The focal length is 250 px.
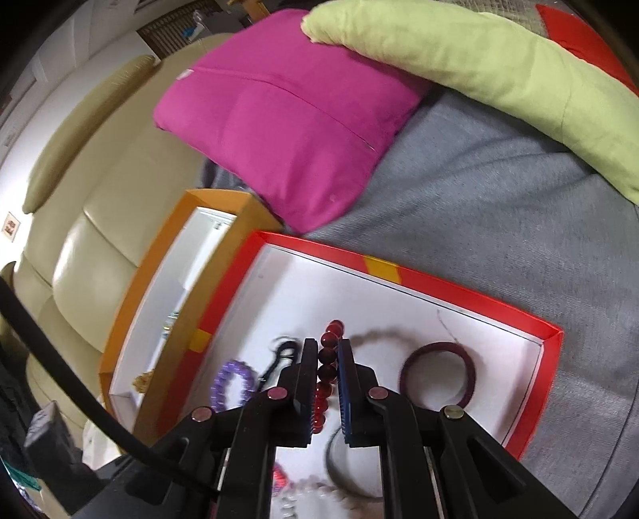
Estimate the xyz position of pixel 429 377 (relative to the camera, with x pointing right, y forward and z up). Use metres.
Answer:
(0.065, 0.131, -0.059)

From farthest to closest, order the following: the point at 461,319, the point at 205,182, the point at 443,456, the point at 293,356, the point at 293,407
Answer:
the point at 205,182, the point at 293,356, the point at 461,319, the point at 293,407, the point at 443,456

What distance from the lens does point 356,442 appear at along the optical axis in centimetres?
6.8

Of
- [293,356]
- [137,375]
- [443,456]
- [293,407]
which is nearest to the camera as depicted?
[443,456]

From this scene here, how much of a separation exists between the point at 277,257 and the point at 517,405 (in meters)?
0.235

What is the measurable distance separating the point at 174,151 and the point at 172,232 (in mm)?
163

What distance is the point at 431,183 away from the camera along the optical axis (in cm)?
19.5

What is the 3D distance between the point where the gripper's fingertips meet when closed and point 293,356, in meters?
0.056

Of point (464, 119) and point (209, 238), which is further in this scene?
point (209, 238)

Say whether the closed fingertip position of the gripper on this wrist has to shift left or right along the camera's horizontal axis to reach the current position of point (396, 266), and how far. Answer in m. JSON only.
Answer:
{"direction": "right", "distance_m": 0.043}

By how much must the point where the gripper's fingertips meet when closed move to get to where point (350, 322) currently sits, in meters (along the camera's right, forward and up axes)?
(0.018, 0.044, 0.006)

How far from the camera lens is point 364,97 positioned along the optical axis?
0.682 feet

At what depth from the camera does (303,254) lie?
8.71 inches

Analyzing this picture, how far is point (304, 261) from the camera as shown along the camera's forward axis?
0.219 meters

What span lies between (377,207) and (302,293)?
9.9 centimetres

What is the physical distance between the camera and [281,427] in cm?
6.9

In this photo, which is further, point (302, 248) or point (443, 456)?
point (302, 248)

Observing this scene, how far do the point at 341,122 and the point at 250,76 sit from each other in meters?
0.132

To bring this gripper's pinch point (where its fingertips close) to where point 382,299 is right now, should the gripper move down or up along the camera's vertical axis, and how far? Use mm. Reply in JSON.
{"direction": "up", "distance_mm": 23}

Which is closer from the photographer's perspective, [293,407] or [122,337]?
[293,407]

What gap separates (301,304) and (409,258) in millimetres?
94

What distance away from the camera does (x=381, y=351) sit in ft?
0.503

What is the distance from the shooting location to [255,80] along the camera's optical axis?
206 mm

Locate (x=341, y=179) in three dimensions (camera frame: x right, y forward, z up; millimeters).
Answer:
(17, 226, 100)

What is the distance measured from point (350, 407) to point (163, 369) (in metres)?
0.209

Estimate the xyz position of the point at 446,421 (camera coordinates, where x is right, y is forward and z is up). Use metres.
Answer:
(0.039, 0.062, -0.045)

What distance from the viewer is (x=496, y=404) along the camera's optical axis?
0.341 ft
